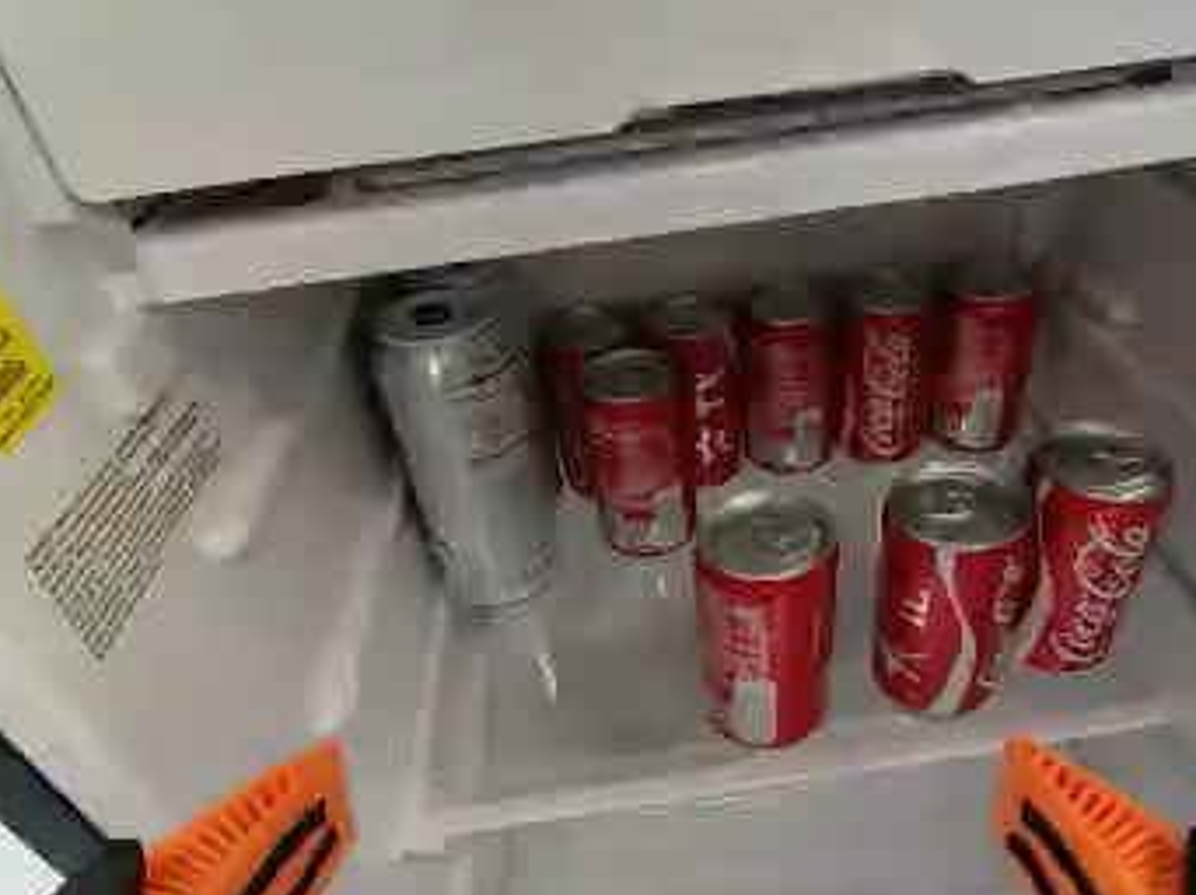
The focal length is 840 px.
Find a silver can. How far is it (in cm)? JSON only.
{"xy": [456, 386], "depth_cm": 37.1}
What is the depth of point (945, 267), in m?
0.50
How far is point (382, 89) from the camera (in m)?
0.18
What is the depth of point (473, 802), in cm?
36.7
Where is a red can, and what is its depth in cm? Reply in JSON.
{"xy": [767, 557], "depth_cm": 31.1}
